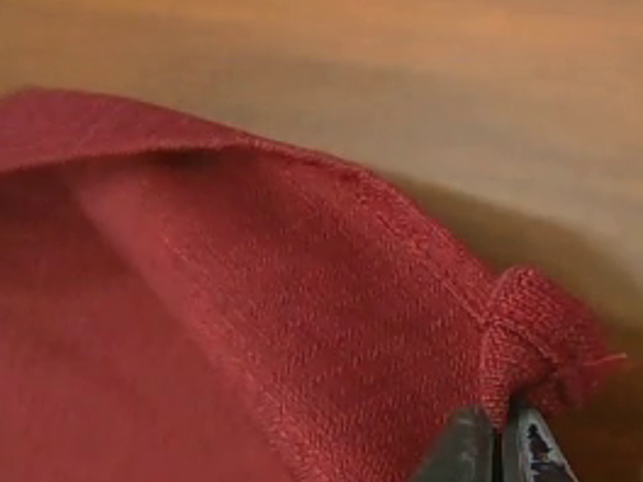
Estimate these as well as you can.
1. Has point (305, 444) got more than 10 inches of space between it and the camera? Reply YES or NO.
NO.
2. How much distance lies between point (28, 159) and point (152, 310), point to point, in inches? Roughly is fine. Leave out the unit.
2
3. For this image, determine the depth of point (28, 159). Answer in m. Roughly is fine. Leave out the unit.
0.29
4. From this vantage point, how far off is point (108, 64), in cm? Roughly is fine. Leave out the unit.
36
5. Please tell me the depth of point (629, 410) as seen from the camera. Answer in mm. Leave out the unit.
235
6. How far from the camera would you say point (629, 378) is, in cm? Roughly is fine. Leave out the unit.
24
